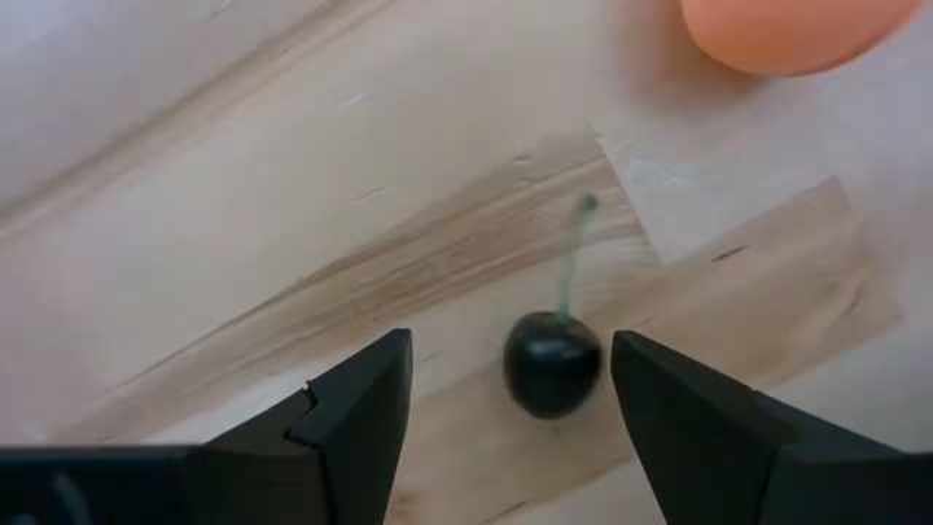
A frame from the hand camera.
* **distance, fingertips to the dark cherry located at [551, 347]:** 29 mm
